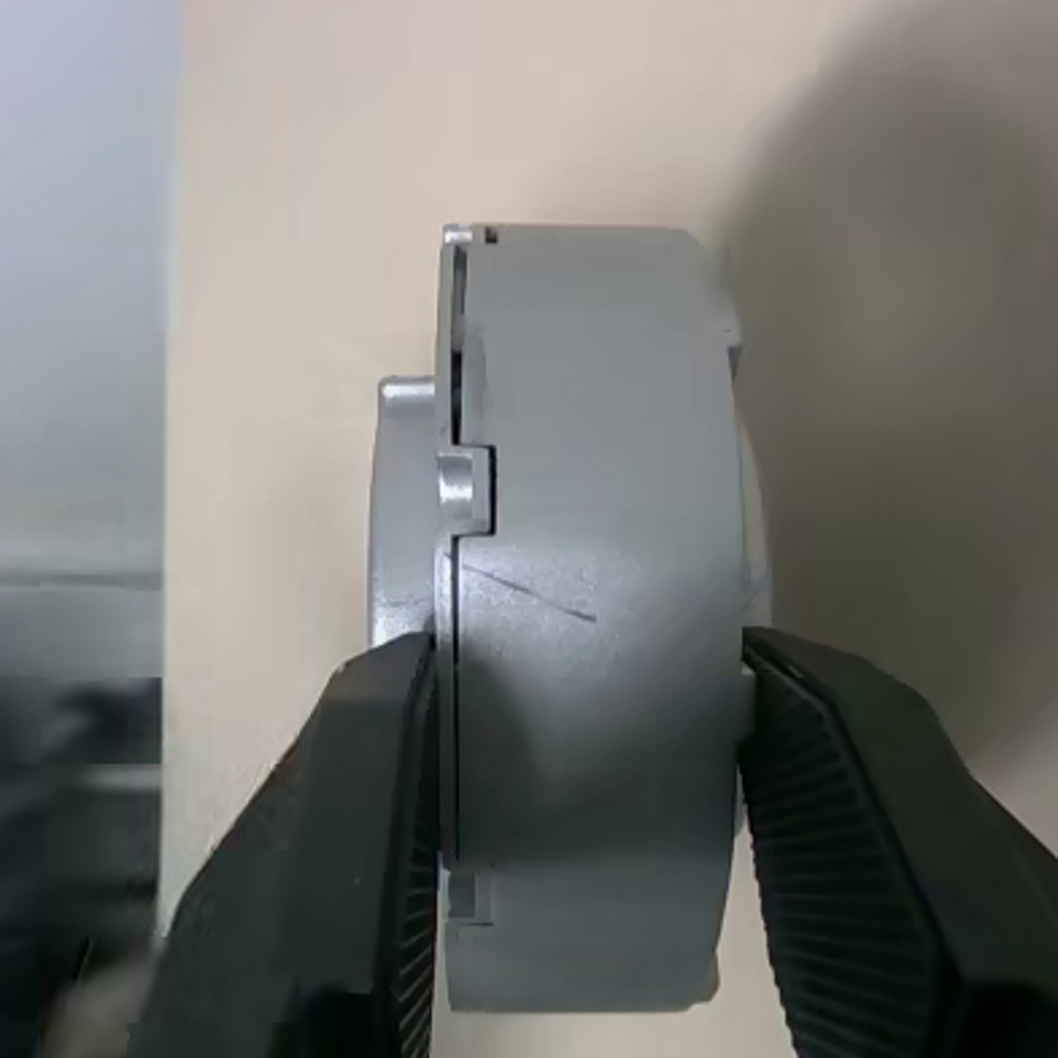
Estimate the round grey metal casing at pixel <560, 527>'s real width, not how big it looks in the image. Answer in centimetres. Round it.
3 centimetres

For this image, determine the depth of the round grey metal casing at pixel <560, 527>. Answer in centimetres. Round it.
8 centimetres

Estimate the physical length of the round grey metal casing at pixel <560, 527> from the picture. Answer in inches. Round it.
3 inches

